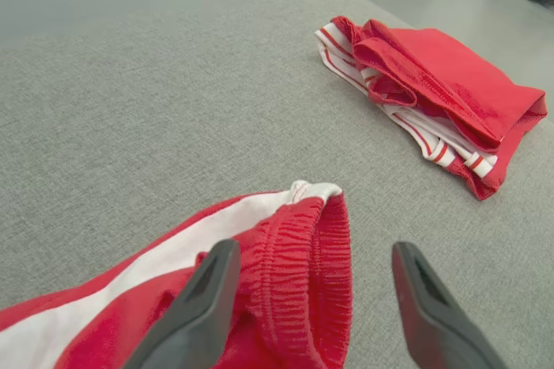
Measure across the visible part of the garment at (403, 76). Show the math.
Real size: about 20.4 cm
Endpoints: (324, 26), (515, 148)
Apparent size = sqrt((515 - 324)^2 + (148 - 26)^2) = 227 px
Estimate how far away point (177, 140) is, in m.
0.231
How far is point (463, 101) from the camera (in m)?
0.300
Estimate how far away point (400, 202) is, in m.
0.258
